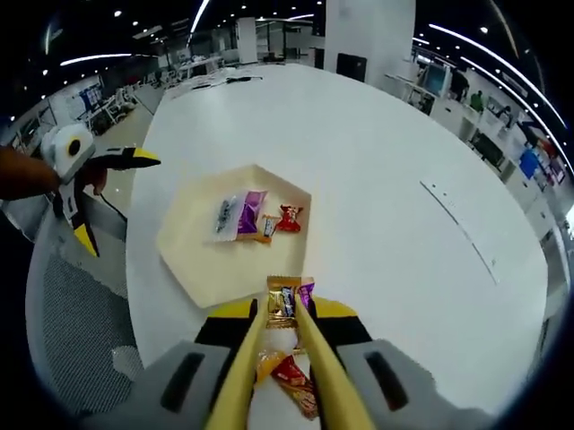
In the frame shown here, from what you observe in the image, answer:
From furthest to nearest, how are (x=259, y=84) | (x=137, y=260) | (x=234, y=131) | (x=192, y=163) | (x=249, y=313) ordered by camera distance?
(x=259, y=84), (x=234, y=131), (x=192, y=163), (x=137, y=260), (x=249, y=313)

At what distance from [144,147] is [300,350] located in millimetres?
641

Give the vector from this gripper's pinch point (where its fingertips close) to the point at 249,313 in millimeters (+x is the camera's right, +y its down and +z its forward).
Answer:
(-29, -8, -43)

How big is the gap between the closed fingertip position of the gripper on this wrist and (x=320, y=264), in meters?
0.107

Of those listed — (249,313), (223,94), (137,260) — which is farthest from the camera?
(223,94)

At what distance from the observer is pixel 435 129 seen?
53.6 cm

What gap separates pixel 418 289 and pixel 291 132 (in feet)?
1.371

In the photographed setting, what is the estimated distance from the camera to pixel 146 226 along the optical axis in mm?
267

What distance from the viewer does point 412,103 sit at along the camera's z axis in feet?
6.881

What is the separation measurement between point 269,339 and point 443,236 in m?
0.320

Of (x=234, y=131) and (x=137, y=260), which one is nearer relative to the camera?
(x=137, y=260)

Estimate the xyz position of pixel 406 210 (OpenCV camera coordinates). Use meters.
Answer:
(0.213, -0.012, 0.281)

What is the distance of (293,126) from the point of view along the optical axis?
445 millimetres

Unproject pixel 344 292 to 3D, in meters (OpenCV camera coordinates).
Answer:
(0.072, 0.091, 0.206)

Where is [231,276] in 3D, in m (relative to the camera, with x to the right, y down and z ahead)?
(-0.064, 0.072, 0.215)

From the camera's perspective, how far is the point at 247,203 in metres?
0.254

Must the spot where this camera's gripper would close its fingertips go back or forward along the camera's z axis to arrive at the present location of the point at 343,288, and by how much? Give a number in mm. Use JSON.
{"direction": "forward", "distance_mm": 81}

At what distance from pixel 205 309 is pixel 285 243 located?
13.2 centimetres

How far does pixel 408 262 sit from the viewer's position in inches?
8.78

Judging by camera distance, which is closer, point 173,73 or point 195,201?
point 195,201

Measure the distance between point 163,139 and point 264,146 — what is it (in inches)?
13.41

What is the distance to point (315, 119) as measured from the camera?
0.475 m

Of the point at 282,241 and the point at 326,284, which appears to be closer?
the point at 326,284

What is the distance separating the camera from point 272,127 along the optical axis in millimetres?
444

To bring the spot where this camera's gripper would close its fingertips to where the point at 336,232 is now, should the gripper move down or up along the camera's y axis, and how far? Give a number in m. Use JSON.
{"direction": "up", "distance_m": 0.034}

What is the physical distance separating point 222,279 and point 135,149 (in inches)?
9.44

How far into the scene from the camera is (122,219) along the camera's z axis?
10.76 inches
